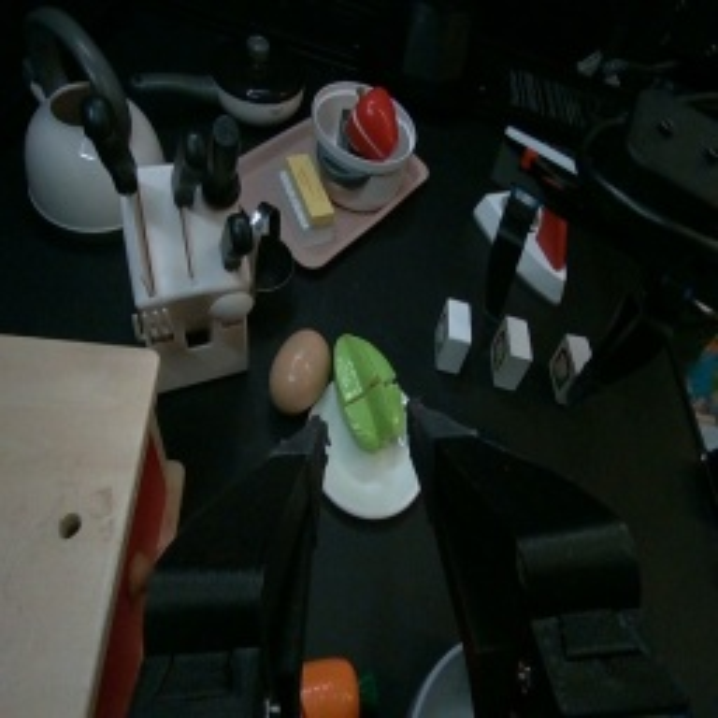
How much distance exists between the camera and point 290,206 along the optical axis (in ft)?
1.53

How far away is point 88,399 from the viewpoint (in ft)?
0.71

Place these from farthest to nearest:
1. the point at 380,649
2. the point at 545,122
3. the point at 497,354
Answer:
the point at 545,122, the point at 497,354, the point at 380,649

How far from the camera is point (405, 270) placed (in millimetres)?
465

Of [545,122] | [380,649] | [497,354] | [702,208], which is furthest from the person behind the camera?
[545,122]

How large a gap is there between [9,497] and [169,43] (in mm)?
551

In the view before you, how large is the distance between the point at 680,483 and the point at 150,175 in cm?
48.3

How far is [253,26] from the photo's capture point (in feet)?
2.09

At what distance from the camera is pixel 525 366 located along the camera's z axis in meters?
0.40

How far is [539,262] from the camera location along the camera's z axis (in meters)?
0.48

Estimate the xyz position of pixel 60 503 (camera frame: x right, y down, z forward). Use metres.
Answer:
(-0.132, 0.047, 0.191)

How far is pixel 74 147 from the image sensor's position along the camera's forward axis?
362 millimetres

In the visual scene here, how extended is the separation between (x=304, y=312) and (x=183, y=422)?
13.1cm

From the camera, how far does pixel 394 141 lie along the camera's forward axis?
47.1cm

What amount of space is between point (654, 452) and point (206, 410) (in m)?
0.41

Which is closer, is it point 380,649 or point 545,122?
point 380,649

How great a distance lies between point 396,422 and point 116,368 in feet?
0.63

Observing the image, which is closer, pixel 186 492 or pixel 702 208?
pixel 702 208

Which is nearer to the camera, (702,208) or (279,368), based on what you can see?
(702,208)

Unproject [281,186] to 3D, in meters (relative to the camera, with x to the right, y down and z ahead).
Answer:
(-0.086, -0.144, 0.478)

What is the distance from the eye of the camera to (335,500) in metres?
0.33

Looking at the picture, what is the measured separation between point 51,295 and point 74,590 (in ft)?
0.87

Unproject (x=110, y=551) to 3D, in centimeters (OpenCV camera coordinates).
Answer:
(-10.6, 6.0, 18.6)
